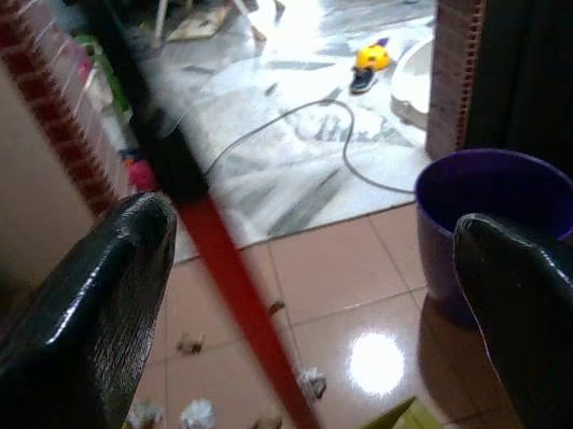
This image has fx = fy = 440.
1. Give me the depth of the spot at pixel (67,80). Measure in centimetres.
~87.3 cm
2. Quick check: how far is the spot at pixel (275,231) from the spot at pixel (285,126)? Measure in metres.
~0.487 m
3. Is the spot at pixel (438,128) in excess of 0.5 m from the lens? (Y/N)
Y
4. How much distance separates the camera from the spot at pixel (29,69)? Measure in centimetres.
~79.0 cm
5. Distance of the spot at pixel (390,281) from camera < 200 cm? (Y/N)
Y
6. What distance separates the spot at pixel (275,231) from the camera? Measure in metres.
~1.167 m
